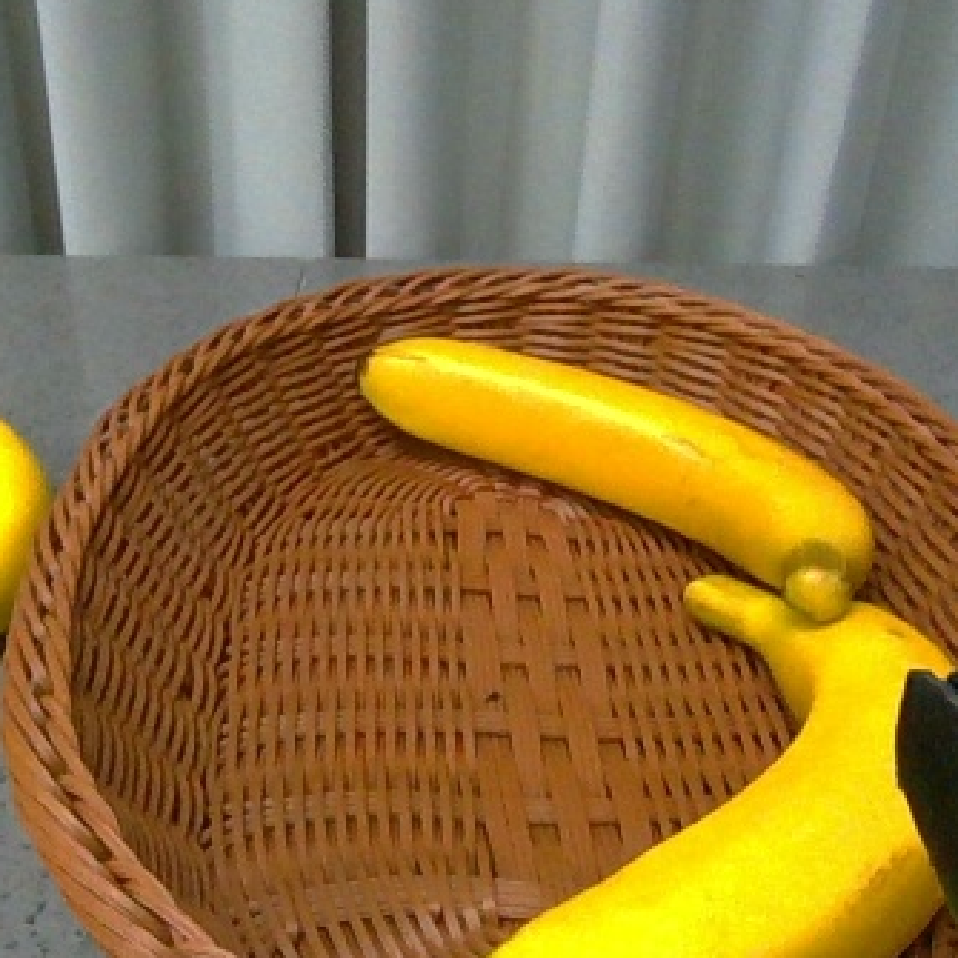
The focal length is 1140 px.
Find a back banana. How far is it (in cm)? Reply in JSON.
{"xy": [613, 453], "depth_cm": 36.3}
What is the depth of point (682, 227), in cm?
63.1
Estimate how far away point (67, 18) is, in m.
0.564
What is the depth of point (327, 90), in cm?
58.5
